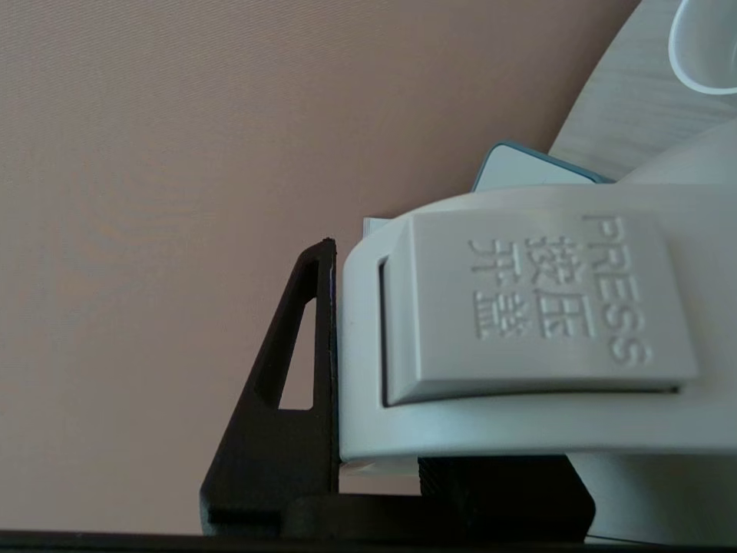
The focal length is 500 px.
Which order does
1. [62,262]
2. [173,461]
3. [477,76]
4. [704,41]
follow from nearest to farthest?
[704,41], [62,262], [477,76], [173,461]

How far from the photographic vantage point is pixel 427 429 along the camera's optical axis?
6.7 centimetres

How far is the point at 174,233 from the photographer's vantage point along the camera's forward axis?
1.221ft

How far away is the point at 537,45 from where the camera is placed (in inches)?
16.52

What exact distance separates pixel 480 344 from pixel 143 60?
32.3 cm

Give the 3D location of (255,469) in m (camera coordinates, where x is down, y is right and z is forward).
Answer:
(0.029, -0.017, 0.074)

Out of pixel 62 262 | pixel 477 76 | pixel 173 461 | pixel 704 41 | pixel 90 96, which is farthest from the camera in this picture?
pixel 173 461

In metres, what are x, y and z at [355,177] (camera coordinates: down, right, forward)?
(-0.081, -0.010, 0.412)

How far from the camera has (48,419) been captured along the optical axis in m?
0.41

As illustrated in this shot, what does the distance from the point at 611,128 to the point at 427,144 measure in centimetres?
14.4

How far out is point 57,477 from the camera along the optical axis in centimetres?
44.7

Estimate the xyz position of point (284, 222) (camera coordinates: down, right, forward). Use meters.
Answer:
(-0.044, -0.068, 0.406)

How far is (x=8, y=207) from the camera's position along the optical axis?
316mm

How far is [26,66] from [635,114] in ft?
1.39

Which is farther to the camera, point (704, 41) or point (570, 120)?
point (570, 120)

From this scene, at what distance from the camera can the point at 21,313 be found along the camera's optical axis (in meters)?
0.35

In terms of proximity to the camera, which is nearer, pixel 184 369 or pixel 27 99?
pixel 27 99

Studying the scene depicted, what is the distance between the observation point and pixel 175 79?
32.0 centimetres

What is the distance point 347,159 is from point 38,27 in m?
0.22

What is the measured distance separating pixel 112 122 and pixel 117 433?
288mm

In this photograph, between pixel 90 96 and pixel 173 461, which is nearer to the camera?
pixel 90 96

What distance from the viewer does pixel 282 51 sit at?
0.34 m

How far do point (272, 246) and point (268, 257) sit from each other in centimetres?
1.1
